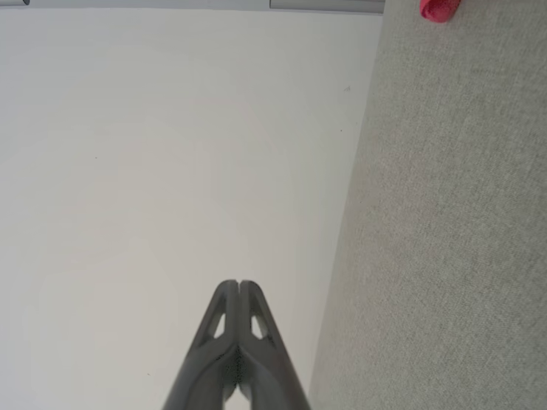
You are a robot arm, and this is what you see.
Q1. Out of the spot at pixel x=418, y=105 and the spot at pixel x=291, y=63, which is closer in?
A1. spot at pixel x=418, y=105

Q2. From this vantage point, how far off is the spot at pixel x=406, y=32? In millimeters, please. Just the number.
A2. 279

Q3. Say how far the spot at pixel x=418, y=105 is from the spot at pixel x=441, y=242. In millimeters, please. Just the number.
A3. 94

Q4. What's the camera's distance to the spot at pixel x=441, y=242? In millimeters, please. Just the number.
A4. 216

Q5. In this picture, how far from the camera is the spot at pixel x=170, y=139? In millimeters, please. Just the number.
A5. 531

